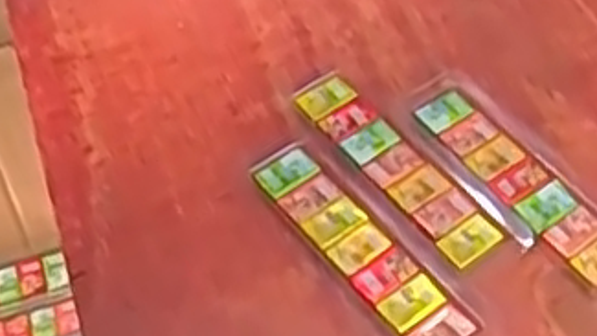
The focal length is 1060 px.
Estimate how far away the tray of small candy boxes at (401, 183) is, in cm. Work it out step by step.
Endpoints: (312, 81), (487, 253)
Physical size: about 11.0 cm
Apparent size = sqrt((487 - 312)^2 + (253 - 81)^2) = 245 px
Depth = focal length * physical size / apparent size = 1060 * 11.0 / 245 = 47.6 cm
